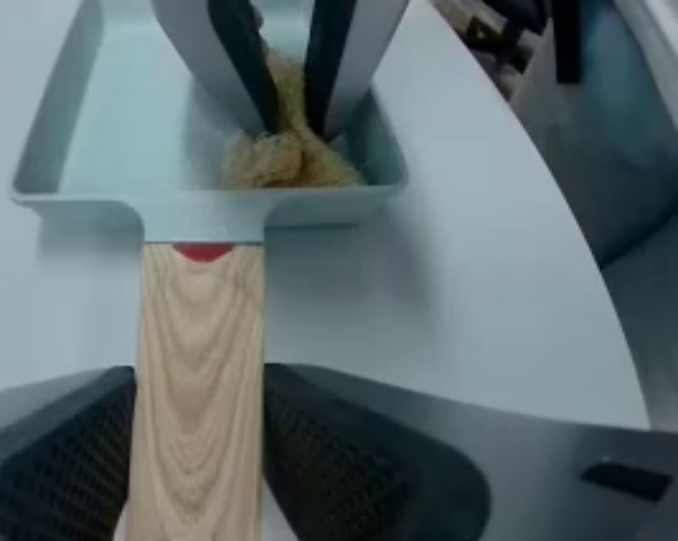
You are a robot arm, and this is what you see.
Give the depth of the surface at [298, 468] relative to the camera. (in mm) 91
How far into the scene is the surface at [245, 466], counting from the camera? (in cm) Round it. 10
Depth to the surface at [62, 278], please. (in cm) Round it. 13
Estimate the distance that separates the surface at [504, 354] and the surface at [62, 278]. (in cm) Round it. 18
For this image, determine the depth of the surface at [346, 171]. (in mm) 159
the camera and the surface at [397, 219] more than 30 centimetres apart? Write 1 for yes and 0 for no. 0
